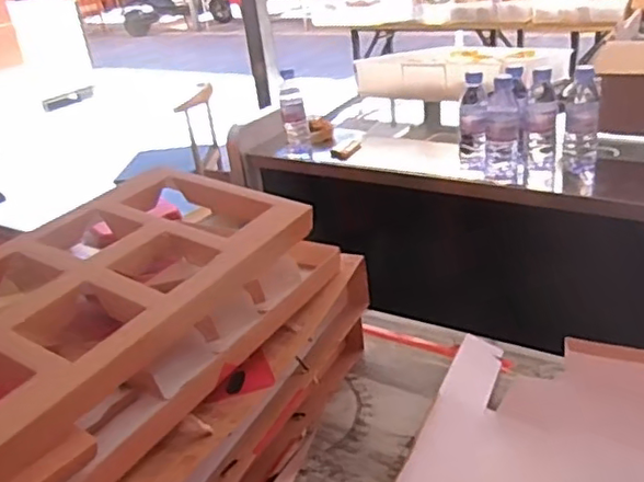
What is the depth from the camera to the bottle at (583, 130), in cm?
115.8
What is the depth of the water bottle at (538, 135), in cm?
119.5
